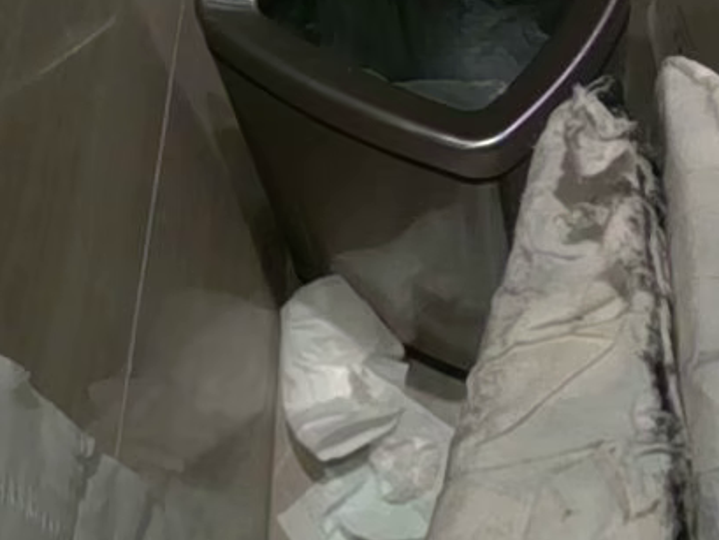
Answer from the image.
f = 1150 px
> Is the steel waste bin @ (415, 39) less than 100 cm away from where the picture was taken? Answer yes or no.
yes
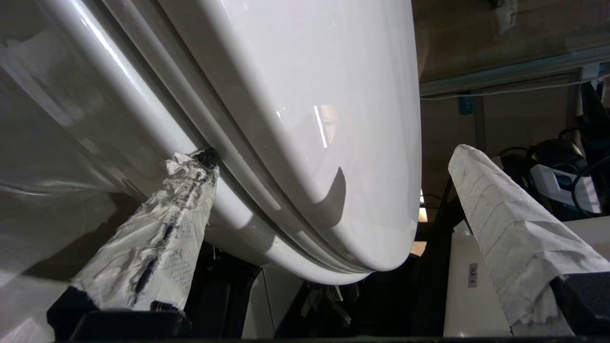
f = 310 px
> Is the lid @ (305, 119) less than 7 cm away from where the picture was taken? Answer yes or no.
no
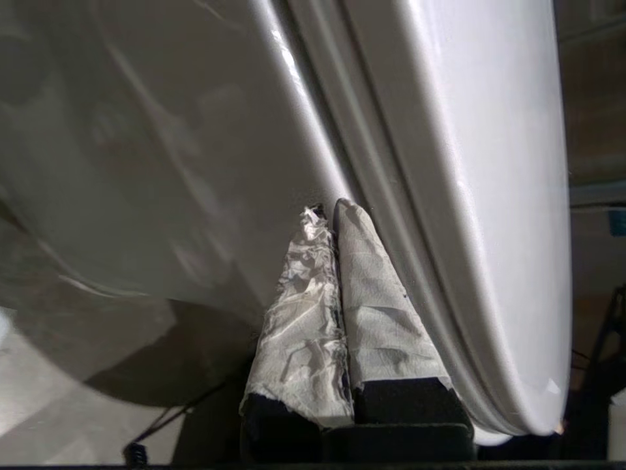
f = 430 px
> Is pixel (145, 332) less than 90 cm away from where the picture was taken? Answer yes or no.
yes
